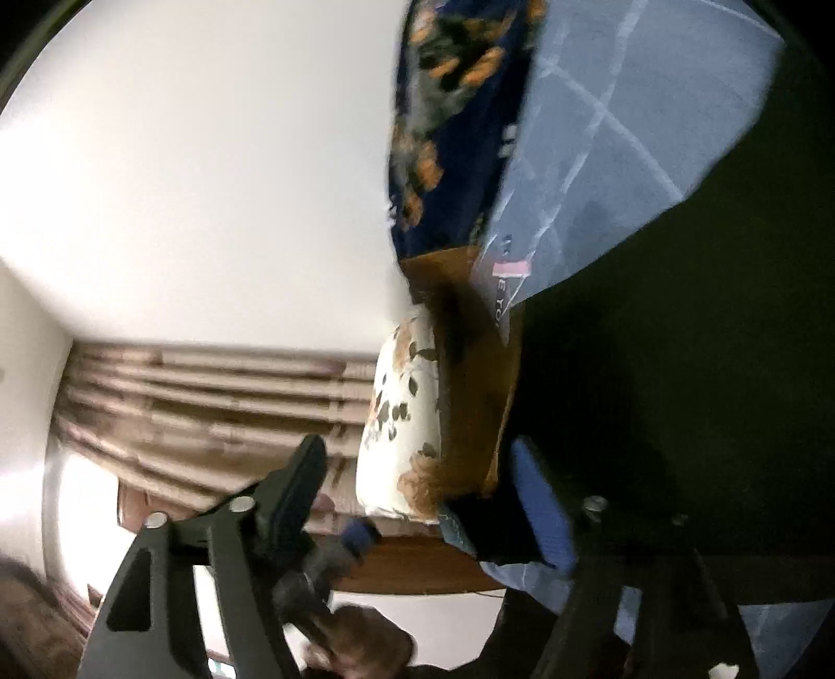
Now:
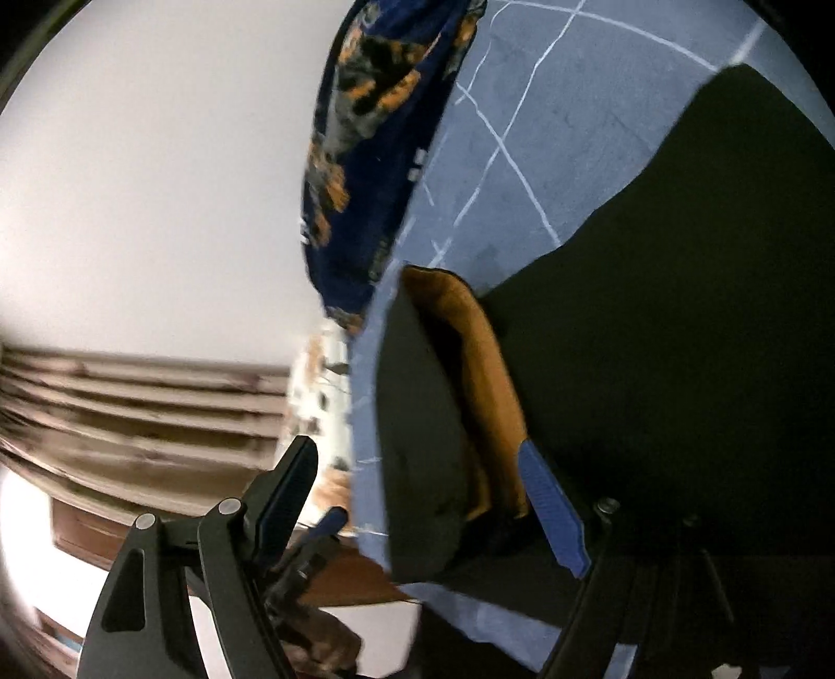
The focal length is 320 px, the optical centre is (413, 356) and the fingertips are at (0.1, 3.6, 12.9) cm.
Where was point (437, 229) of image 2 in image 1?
[542, 198]
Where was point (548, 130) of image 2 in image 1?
[652, 93]
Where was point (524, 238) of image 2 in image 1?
[644, 195]
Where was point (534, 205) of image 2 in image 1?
[650, 162]
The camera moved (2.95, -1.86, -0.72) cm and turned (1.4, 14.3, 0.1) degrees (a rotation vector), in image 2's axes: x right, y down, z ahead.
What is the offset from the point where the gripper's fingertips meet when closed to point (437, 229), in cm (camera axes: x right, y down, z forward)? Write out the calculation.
Same point in image 1: (542, 198)
Lens distortion: too large to triangulate
Estimated depth ≈ 28.0 cm
Right of the camera ≈ 2.2 cm
Down from the camera ≈ -11.8 cm
From the fingertips = (right, down, depth) - fingertips = (2.2, -11.8, 28.0) - (0.1, 3.6, 12.9) = (2.1, -15.4, 15.1) cm
Between the fingers? no
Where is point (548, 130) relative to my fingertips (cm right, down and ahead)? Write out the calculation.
Same point in image 1: (652, 93)
Lens distortion: too large to triangulate
Estimated depth ≈ 12.5 cm
Right of the camera ≈ 7.1 cm
Down from the camera ≈ -11.8 cm
From the fingertips = (right, down, depth) - fingertips = (7.1, -11.8, 12.5) - (0.1, 3.6, 12.9) = (7.0, -15.4, -0.4) cm
Between the fingers? no
